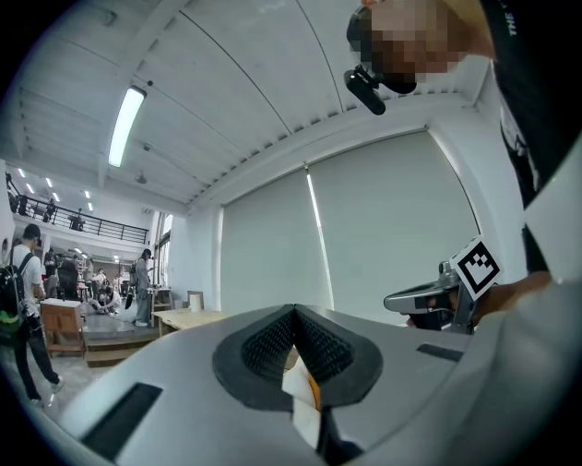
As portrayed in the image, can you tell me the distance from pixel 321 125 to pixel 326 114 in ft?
0.523

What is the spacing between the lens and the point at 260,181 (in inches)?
80.22

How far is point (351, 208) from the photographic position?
1.430 metres

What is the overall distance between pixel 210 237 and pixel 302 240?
5.288 ft

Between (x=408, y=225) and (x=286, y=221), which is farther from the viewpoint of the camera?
(x=286, y=221)

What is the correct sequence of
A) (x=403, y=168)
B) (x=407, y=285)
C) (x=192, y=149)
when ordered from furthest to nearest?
(x=192, y=149), (x=403, y=168), (x=407, y=285)

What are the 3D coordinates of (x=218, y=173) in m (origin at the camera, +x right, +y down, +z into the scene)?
(-1.238, -1.023, 2.127)

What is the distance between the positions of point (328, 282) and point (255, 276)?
101.9 centimetres

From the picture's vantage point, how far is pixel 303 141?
1.608m

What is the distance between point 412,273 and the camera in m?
1.026

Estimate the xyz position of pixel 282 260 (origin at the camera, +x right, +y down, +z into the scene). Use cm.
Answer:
(-10.3, 34.4, 171.1)

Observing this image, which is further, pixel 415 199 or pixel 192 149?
pixel 192 149

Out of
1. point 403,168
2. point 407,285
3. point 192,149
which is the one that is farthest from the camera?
point 192,149

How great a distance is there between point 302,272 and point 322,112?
1955 millimetres

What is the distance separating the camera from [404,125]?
1173mm

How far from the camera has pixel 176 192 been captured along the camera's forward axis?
231.8cm

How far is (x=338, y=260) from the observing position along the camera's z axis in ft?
4.550

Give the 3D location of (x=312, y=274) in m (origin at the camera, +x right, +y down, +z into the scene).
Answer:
(0.236, 0.464, 1.510)

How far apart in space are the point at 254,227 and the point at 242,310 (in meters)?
1.260

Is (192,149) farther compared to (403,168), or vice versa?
(192,149)

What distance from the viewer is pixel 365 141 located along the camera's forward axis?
1.425 metres

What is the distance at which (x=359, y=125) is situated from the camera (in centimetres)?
137.3

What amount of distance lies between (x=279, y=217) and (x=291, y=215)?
17.8 cm
